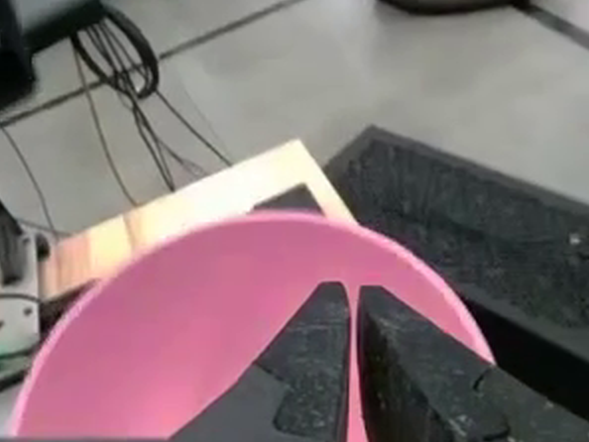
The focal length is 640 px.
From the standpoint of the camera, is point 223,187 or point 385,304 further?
point 223,187

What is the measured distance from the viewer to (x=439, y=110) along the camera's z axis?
207.9 cm

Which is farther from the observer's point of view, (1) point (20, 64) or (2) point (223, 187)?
(2) point (223, 187)

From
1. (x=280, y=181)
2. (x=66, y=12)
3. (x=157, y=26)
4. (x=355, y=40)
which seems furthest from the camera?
(x=157, y=26)

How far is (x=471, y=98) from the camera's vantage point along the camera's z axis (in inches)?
81.96

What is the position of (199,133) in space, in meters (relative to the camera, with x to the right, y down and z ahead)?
(-0.337, -0.308, 2.258)

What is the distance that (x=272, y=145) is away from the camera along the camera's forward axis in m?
2.137

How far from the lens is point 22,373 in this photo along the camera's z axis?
613 mm

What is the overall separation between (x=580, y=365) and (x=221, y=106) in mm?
1809

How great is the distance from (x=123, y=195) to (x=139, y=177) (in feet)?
0.293

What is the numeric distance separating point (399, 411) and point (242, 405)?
0.065 ft

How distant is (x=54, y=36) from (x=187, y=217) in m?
0.391

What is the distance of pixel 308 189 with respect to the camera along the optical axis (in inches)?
27.56

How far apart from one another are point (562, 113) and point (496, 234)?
117.7 centimetres

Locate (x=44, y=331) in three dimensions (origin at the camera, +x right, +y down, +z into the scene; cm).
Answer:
(-24.9, 11.0, 64.0)

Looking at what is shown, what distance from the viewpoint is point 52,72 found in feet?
9.332

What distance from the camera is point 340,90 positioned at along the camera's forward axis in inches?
89.50

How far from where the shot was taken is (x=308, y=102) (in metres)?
2.270

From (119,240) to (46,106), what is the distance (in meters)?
2.143

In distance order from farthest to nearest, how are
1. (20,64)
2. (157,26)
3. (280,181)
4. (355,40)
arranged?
(157,26), (355,40), (280,181), (20,64)

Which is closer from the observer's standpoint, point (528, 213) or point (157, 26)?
point (528, 213)

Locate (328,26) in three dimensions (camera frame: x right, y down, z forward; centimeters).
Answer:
(13.5, -79.5, 260.8)

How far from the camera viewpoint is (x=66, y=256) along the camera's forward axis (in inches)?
28.61
